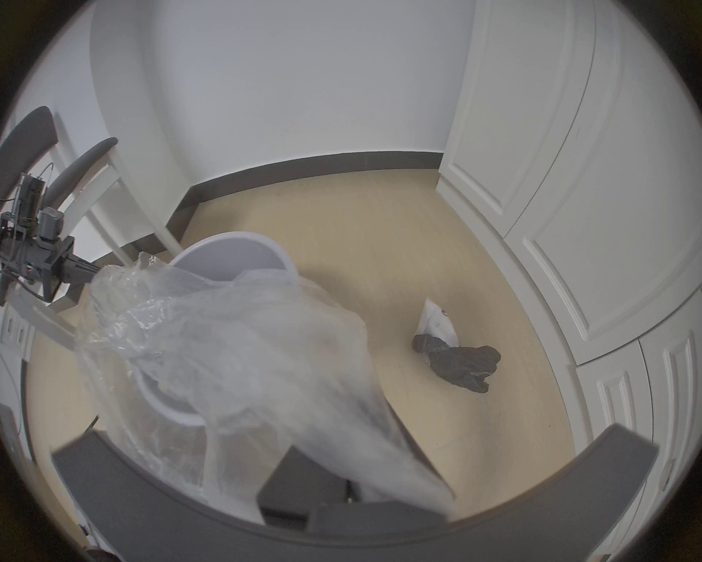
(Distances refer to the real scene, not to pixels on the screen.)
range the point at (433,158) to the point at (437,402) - 40.1in.
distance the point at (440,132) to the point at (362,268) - 31.2in.
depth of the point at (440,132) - 27.3in.
